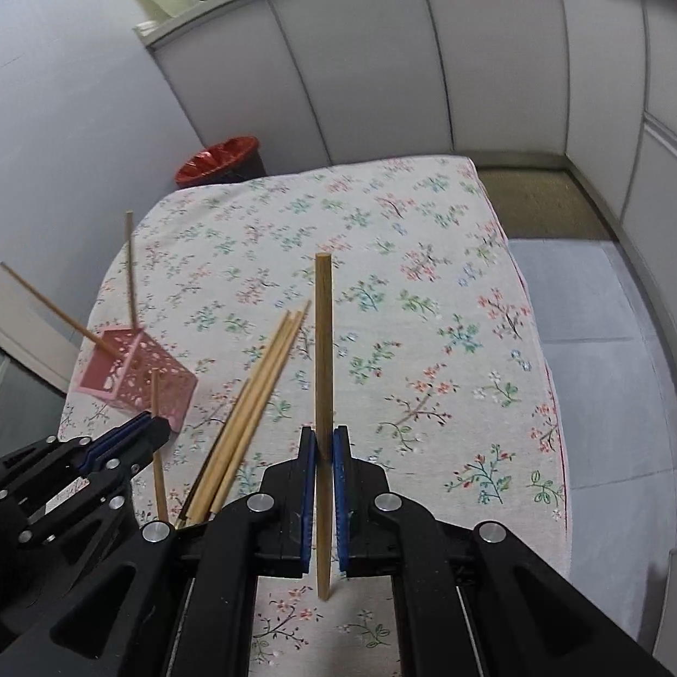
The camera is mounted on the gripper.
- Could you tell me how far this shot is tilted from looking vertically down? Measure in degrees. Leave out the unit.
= 36
